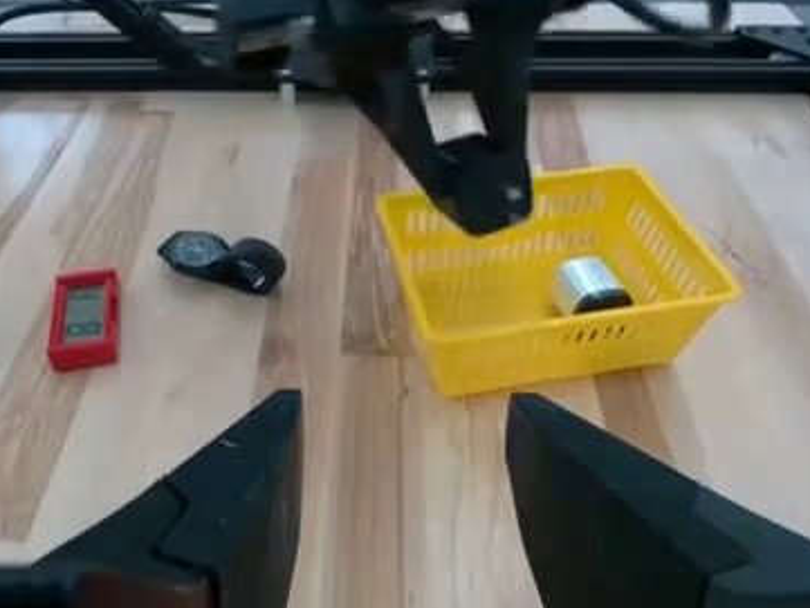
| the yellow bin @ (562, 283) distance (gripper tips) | 30.6 cm. |
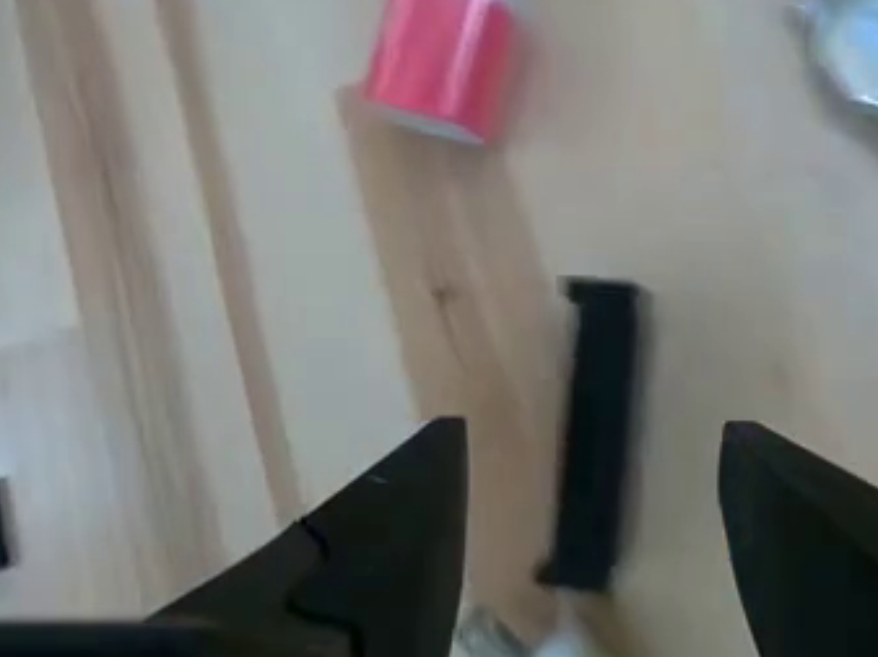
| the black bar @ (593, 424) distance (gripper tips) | 8.6 cm. |
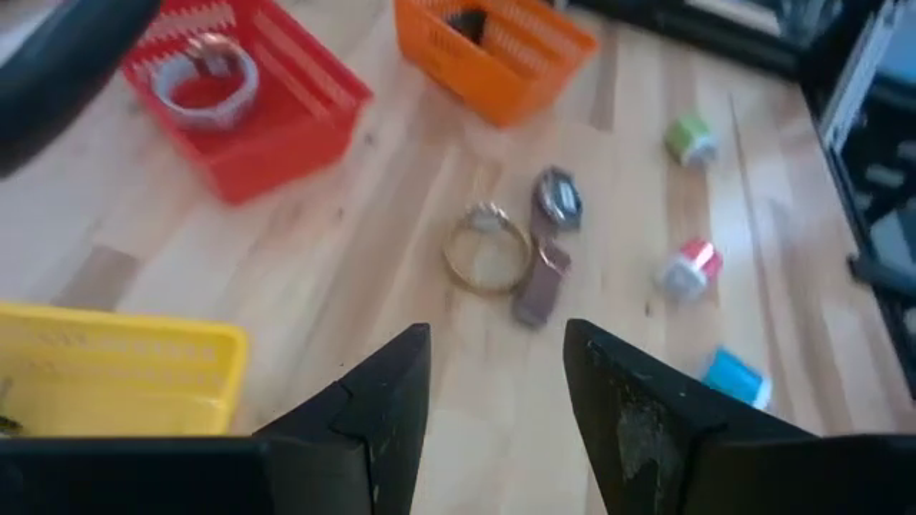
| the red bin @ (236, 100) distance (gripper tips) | 28.8 cm. |
